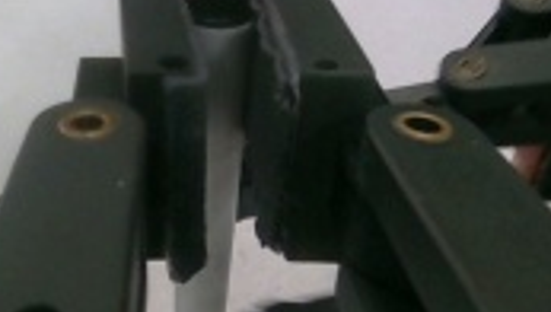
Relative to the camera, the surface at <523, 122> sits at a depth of 13.1cm.
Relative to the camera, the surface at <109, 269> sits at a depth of 6.0cm.
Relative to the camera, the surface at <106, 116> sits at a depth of 8.0cm.
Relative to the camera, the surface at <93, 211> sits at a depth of 6.6cm.
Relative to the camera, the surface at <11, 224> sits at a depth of 6.3cm.
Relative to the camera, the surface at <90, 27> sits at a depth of 23.2cm.
